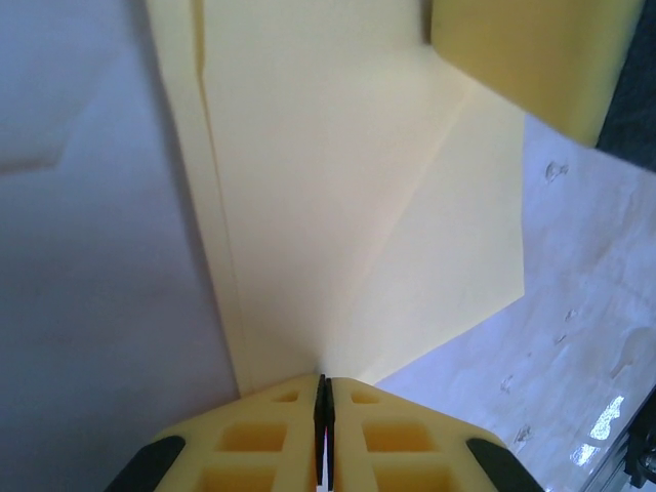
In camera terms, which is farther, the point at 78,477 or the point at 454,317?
the point at 454,317

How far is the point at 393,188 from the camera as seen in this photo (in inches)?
3.61

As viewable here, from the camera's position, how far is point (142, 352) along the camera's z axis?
6.8cm

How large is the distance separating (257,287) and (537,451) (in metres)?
0.18

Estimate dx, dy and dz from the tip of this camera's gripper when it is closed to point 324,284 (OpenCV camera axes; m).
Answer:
(0.000, -0.027, -0.007)

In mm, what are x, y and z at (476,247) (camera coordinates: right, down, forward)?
(45, -1, 116)

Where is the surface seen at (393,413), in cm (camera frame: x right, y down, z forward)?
(1.3, 2.9, 7.2)

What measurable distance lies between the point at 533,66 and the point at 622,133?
18 mm

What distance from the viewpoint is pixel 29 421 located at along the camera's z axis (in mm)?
61

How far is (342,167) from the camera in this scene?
82mm

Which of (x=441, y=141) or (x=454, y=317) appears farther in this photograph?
(x=454, y=317)

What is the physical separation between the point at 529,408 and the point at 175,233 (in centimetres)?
16.6

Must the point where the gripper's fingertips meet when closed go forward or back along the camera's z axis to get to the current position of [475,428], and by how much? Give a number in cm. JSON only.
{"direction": "back", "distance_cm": 2.7}

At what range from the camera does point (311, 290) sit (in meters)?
0.09

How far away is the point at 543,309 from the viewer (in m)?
0.15

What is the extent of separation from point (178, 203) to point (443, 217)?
2.65 inches

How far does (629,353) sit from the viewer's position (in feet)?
0.76

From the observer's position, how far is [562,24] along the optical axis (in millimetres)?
61

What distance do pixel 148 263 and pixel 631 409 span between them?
12.81 inches

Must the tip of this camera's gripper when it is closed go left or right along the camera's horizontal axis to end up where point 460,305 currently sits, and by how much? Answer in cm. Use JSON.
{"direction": "right", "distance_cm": 4.0}

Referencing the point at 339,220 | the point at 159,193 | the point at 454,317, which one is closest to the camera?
the point at 159,193

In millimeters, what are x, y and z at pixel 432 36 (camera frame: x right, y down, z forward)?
(24, -45, 85)

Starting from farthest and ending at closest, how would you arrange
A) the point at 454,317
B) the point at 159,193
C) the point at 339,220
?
the point at 454,317 > the point at 339,220 > the point at 159,193

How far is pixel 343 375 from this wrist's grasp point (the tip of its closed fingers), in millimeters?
7

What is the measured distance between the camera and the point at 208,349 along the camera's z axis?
2.96 inches

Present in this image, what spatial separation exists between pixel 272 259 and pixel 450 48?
0.06m
